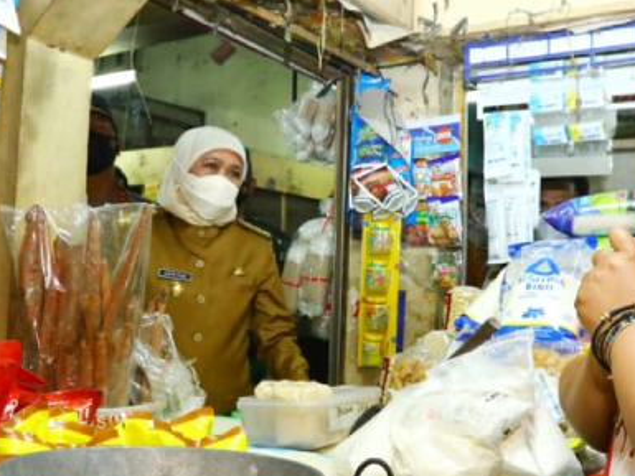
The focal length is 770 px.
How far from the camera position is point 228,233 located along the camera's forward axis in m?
3.45

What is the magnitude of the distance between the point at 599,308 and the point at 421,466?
577 millimetres

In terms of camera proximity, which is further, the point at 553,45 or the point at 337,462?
the point at 553,45

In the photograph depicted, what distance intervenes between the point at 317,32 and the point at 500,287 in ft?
5.14

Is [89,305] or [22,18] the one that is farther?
[22,18]

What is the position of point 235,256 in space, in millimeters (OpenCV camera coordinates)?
(-378, 85, 3437)

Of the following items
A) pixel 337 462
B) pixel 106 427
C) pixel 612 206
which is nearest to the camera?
pixel 106 427

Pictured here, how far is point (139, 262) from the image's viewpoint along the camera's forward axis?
80.3 inches

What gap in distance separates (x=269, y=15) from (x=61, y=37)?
110 cm

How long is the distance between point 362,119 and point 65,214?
236 cm

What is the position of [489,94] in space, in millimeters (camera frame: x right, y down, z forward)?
(830, -698, 3889)

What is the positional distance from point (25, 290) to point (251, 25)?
1781 mm

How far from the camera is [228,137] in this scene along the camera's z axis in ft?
11.1

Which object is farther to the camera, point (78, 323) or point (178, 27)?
point (178, 27)

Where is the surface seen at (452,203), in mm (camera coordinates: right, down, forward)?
(664, -167, 3912)

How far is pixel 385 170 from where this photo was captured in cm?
402

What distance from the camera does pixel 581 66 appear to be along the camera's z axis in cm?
378

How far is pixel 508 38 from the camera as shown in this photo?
4.00m

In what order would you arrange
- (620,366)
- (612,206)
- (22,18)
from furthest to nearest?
1. (612,206)
2. (22,18)
3. (620,366)

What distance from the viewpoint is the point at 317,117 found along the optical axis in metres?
4.11

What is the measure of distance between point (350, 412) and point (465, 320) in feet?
2.09

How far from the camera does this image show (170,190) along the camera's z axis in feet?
11.2

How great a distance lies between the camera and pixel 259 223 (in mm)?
5602
